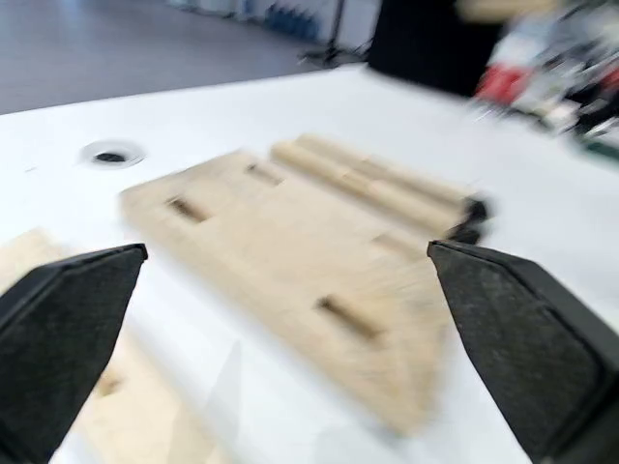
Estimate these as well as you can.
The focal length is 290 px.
What is the distance between point column 57, row 268 and point column 267, row 310, measured point to point (meters)? Number only.

0.116

At what distance from the camera does point column 300, row 413 appear (meters)? Number only.

0.141

Point column 221, row 271 and point column 57, row 268: which is further from the camera?

point column 221, row 271

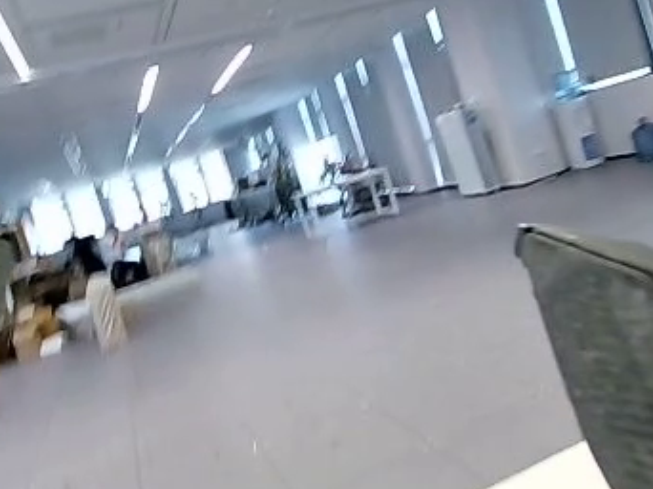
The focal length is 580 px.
What is the distance between point column 608, row 444 and point column 577, row 270, measured point to point (meters)? Number only.

0.023

At what distance from the camera does point column 589, row 363 appear (meters)? Number only.

0.080

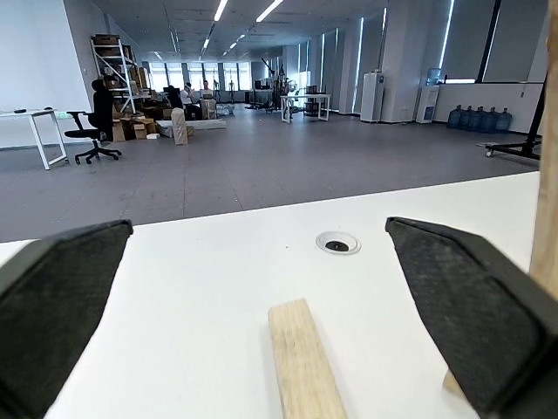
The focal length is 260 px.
What is the distance between point column 254, row 332 and point column 205, row 239, measured point to point (meters)? Number only.

0.198

At what distance from the camera does point column 138, row 362 appear (meters)? Number only.

0.215

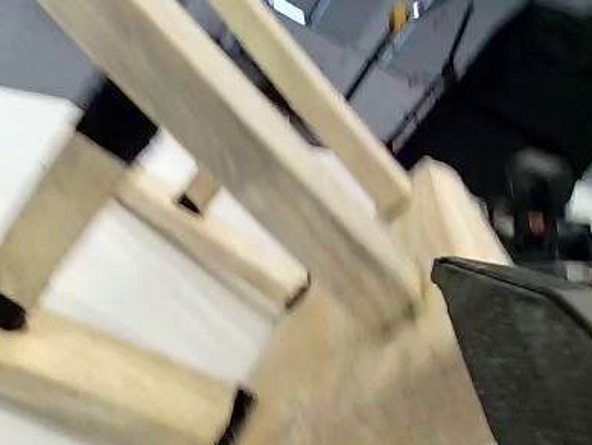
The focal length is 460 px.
What is the distance between point column 527, row 424 and point column 151, row 416, measured point to point (meters)? Number only.

0.136

At what distance from the camera does point column 489, row 270 appear (meters)? Number only.

0.083

